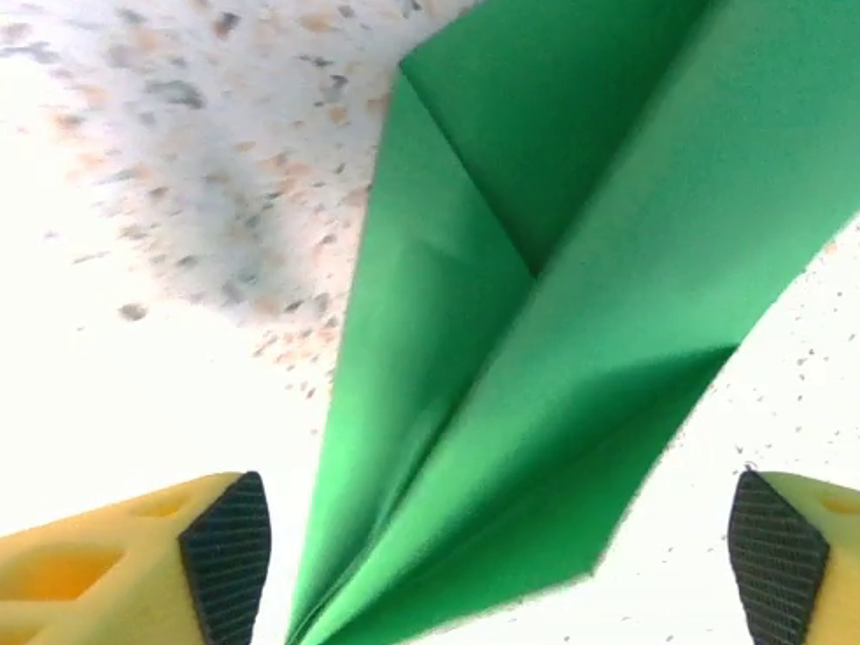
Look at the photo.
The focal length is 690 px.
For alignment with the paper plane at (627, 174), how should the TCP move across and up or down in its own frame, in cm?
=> Go 2 cm right and 3 cm up.
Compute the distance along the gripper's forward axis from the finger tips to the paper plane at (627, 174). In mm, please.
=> That'd be 43 mm.
